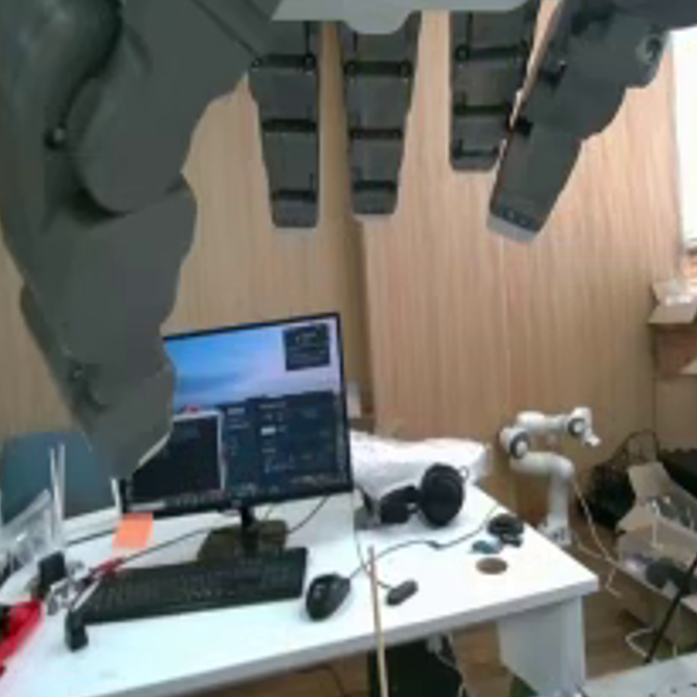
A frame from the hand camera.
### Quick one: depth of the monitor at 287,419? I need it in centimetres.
110.8 centimetres

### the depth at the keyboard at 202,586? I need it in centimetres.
92.1 centimetres

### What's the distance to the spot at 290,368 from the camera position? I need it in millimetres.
1120 millimetres

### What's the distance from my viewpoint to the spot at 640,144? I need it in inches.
117.2 inches

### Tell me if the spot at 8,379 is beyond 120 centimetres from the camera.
Yes

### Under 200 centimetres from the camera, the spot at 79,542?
Yes

